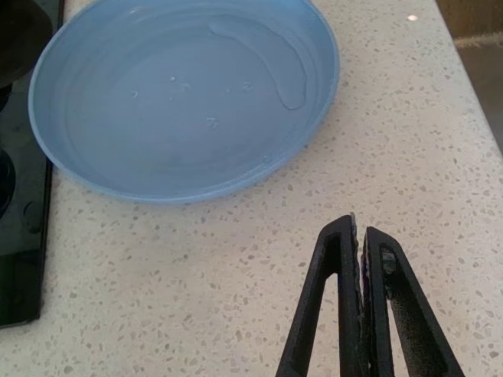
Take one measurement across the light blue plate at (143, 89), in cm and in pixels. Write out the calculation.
Actual size ≈ 20.1 cm
Opposite edges: (31, 89), (335, 89)
Size in pixels = 335 - 31 = 304 px
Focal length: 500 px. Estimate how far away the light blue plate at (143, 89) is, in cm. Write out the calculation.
Distance = focal length * actual size / size in pixels = 500 * 20.1 / 304 = 33.1 cm
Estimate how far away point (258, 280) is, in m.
0.288
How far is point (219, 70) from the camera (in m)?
0.362
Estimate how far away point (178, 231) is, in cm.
30.4
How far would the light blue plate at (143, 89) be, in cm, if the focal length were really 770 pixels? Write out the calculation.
Distance = focal length * actual size / size in pixels = 770 * 20.1 / 304 = 50.9 cm
